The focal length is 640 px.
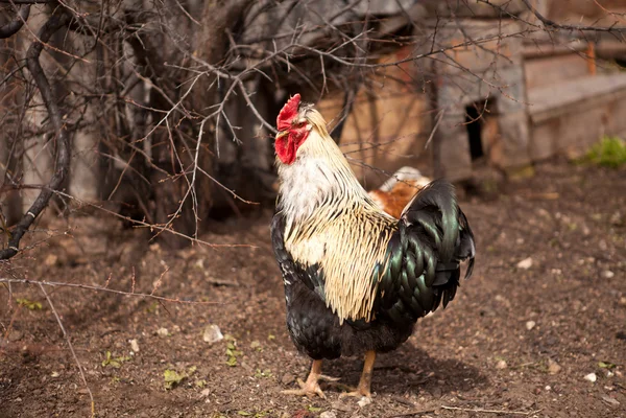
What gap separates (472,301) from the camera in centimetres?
552

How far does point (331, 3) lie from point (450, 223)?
3394 millimetres

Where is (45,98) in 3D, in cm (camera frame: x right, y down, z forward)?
(-166, -68, 399)

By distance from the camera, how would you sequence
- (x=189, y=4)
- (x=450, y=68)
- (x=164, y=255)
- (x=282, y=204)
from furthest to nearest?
(x=450, y=68)
(x=164, y=255)
(x=189, y=4)
(x=282, y=204)

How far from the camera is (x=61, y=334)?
177 inches

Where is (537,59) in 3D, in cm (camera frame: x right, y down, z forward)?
(340, -227, 972)

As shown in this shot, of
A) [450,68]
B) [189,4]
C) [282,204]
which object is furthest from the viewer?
[450,68]

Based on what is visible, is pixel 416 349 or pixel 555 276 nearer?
pixel 416 349

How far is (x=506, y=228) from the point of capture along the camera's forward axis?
6.83 m

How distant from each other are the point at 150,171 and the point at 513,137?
4.76 metres

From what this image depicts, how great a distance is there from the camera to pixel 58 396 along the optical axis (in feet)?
12.5

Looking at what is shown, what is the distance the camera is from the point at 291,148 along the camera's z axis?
12.9ft

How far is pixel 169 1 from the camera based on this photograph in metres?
4.40

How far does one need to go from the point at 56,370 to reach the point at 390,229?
2.29 m

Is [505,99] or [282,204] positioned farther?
[505,99]

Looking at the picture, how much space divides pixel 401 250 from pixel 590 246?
3.64 metres

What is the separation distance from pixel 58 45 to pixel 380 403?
3852 millimetres

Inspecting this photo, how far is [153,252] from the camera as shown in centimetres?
580

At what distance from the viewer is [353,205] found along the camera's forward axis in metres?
3.98

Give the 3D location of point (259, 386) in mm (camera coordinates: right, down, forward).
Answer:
(-351, 1155, 4195)

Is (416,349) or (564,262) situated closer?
(416,349)

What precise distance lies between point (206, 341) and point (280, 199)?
132cm

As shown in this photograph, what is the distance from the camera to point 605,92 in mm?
9859
